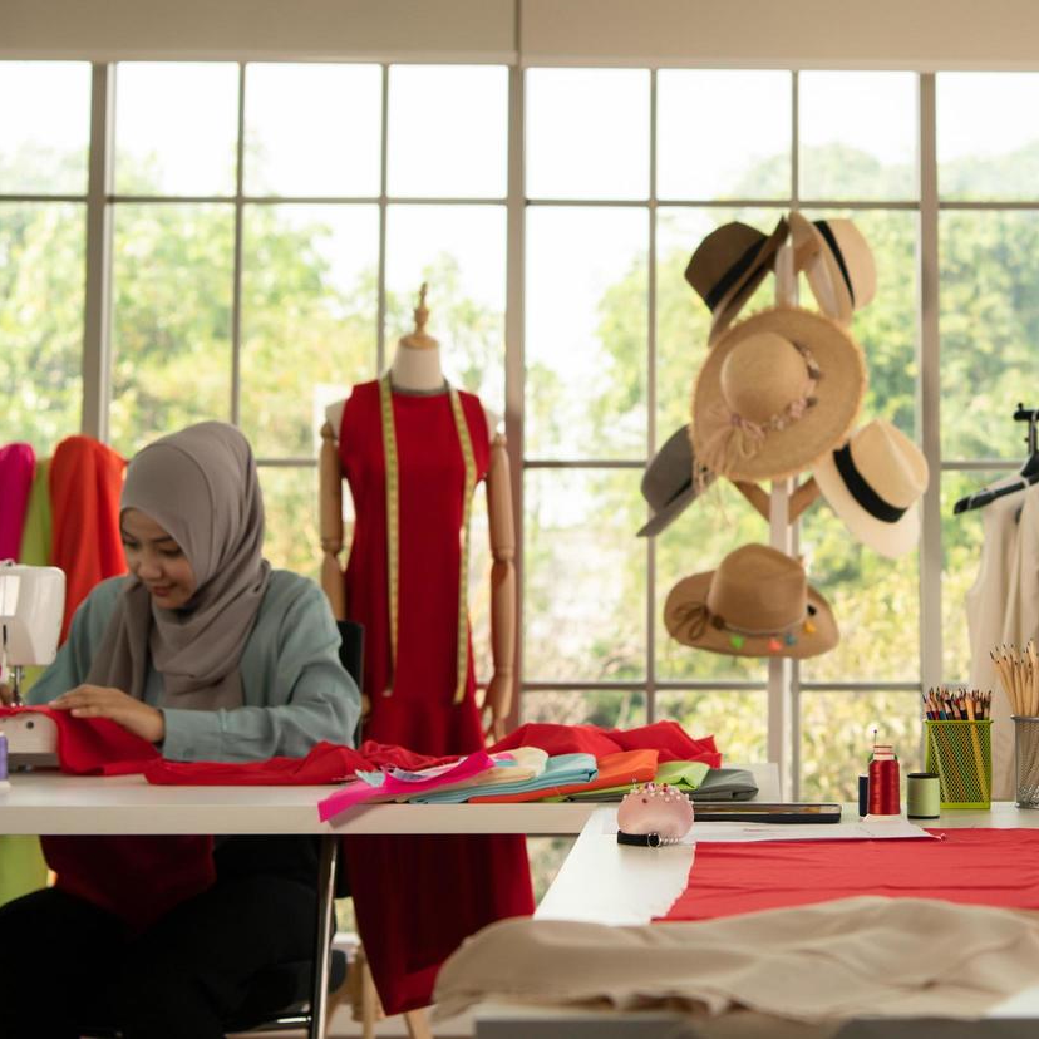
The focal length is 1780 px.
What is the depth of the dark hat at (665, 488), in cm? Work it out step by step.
Edges: (686, 424), (639, 537)
True size ~ 31.4 cm
Apparent size = sqrt((686 - 639)**2 + (537 - 424)**2) = 122 px
Distance from the camera = focal length * true size / apparent size = 1780 * 31.4 / 122 = 458.1 cm
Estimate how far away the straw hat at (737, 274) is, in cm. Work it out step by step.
Edges: (789, 229), (709, 332)
True size ~ 33.7 cm
Apparent size = sqrt((789 - 709)**2 + (332 - 229)**2) = 130 px
Distance from the camera = focal length * true size / apparent size = 1780 * 33.7 / 130 = 461.4 cm
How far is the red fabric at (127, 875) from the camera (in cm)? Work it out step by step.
Edges: (46, 864), (214, 863)
True size ~ 29.0 cm
Apparent size = sqrt((214 - 46)**2 + (864 - 863)**2) = 168 px
Distance from the camera = focal length * true size / apparent size = 1780 * 29.0 / 168 = 307.3 cm
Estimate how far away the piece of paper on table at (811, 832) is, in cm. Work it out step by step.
Edges: (689, 833), (924, 827)
True size ~ 27.0 cm
Apparent size = sqrt((924 - 689)**2 + (833 - 827)**2) = 235 px
Distance from the camera = focal length * true size / apparent size = 1780 * 27.0 / 235 = 204.5 cm
